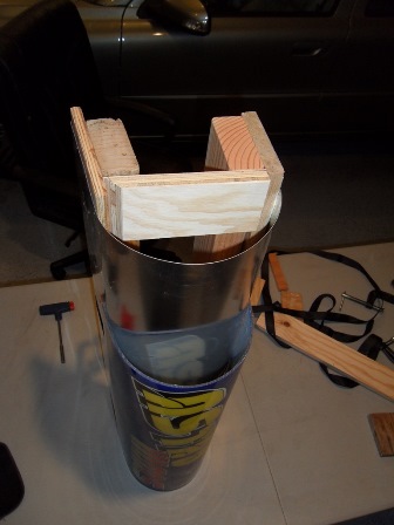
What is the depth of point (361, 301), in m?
1.26
